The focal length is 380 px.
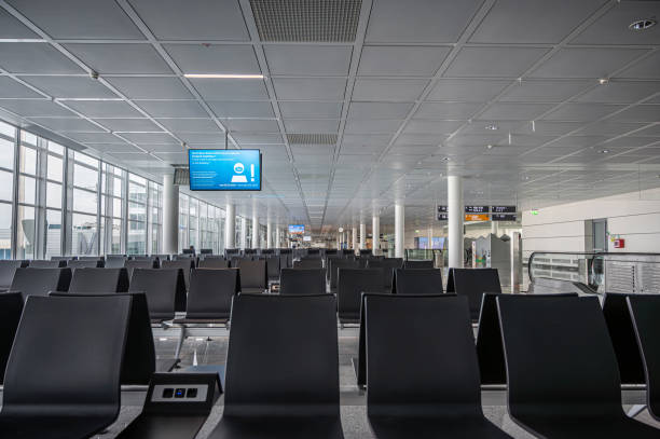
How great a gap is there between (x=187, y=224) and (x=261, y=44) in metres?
16.3

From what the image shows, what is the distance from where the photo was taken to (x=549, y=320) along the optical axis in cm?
187

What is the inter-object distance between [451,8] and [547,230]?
68.7 feet

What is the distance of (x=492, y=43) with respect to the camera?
4.02 m

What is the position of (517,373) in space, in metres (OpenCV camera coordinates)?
(0.86, 0.71, 1.77)

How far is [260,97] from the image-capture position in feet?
18.0

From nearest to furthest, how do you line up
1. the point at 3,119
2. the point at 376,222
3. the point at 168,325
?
1. the point at 168,325
2. the point at 3,119
3. the point at 376,222

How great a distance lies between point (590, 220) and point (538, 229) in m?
4.31

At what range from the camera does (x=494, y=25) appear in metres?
3.69

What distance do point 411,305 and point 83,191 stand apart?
432 inches

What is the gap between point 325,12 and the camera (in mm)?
3506

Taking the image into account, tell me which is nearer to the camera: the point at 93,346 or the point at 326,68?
the point at 93,346

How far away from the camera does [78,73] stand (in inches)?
188

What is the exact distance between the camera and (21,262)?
575 centimetres

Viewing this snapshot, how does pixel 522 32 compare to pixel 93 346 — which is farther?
pixel 522 32

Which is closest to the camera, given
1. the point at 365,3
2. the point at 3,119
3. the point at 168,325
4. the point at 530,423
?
the point at 530,423

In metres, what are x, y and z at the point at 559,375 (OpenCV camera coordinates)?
(1.07, 0.73, 1.80)

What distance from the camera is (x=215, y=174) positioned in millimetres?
7422

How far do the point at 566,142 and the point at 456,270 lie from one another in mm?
5295

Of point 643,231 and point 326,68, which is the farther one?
point 643,231

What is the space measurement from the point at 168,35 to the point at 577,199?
717 inches

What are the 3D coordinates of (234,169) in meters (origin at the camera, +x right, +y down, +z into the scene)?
(-1.83, -0.95, 7.40)

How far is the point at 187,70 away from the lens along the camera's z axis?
464 centimetres
